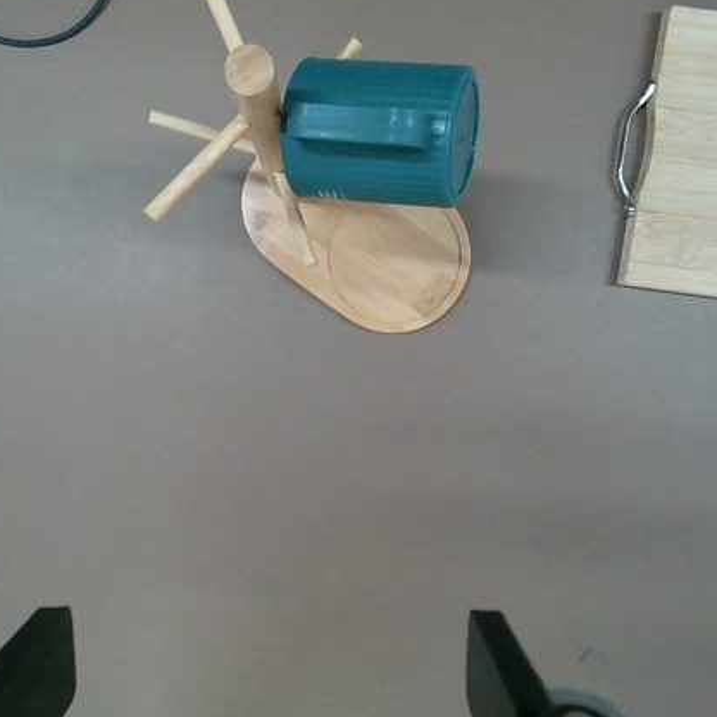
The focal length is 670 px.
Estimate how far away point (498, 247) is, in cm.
60.7
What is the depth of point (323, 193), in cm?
39.6
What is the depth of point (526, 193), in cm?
60.1
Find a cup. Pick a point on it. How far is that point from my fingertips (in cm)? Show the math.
Where the fingertips would meet: at (270, 649), depth ≈ 16.4 cm
Cup: at (378, 131), depth ≈ 34.1 cm
Forward = object depth - fingertip depth = 34.1 - 16.4 = 17.7 cm
Right of the fingertips ≈ 4.4 cm
Down from the fingertips ≈ -19.8 cm
Total distance = sqrt(forward^2 + right^2 + down^2) = sqrt(17.7^2 + 4.4^2 + (-19.8)^2) = 26.9 cm
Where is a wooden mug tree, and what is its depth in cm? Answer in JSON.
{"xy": [385, 264], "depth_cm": 60.1}
